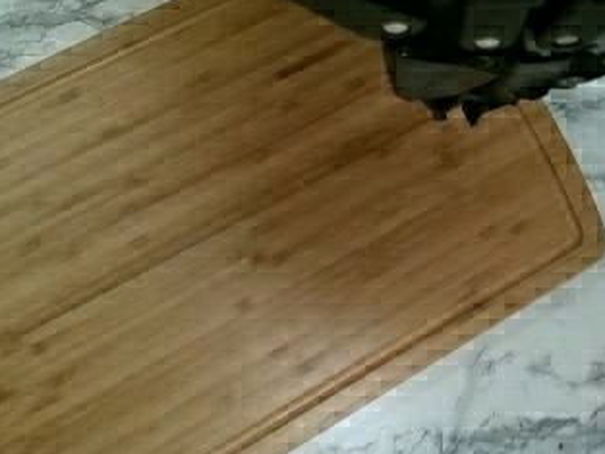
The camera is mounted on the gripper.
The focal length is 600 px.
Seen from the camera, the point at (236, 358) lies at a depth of 36.4 cm.
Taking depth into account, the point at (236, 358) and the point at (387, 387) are 9.3 cm apart.
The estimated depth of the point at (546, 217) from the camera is 37.8 cm.
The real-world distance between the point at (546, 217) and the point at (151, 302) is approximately 25.5 cm.
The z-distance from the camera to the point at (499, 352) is 37.7 cm.
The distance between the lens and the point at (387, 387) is 36.3 cm.
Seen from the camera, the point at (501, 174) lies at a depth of 38.5 cm.
